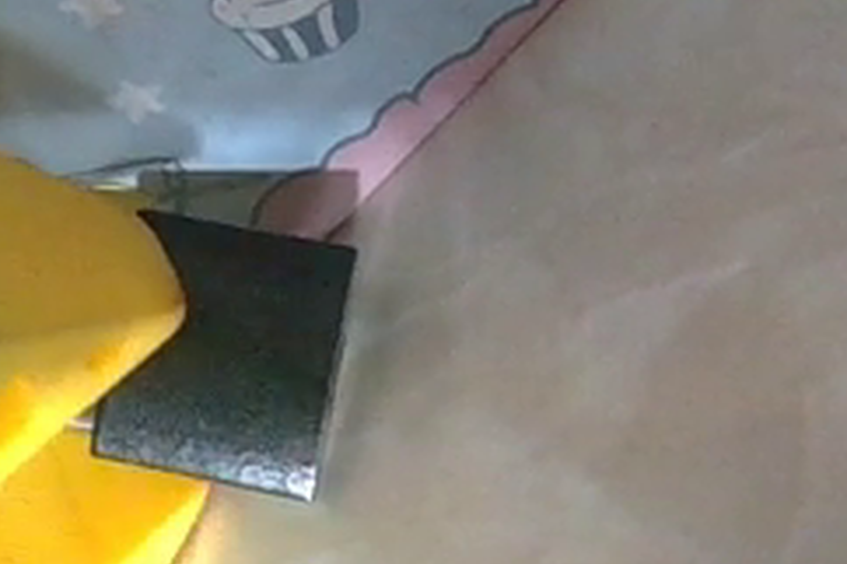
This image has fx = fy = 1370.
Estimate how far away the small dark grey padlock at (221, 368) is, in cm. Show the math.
True size ≈ 3.0 cm
Opposite edges: (199, 477), (249, 230)
Size in pixels = sqrt((249 - 199)^2 + (477 - 230)^2) = 252 px
Distance = focal length * true size / size in pixels = 1370 * 3.0 / 252 = 16.3 cm
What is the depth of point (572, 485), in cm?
13.9
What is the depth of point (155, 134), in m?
0.170
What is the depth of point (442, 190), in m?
0.171
